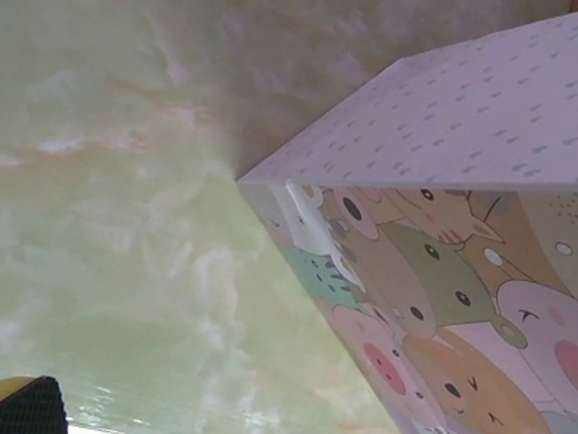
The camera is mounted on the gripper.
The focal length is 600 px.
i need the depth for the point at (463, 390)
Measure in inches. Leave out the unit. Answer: 8.8
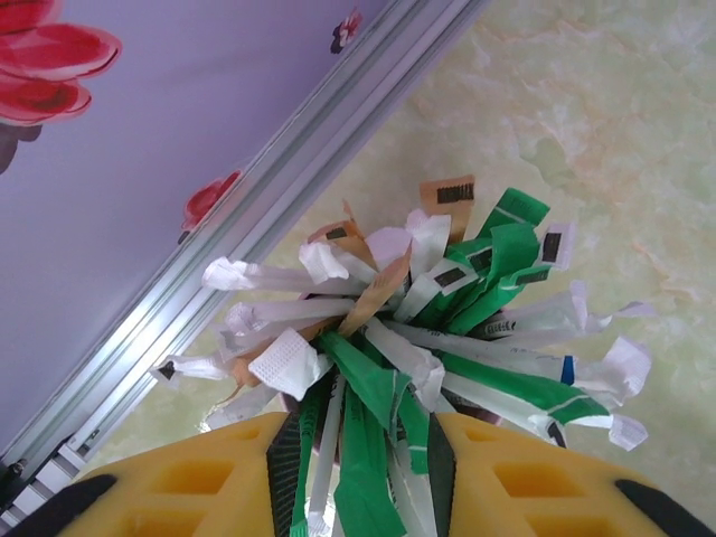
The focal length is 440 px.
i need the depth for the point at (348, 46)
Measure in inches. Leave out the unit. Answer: 14.6
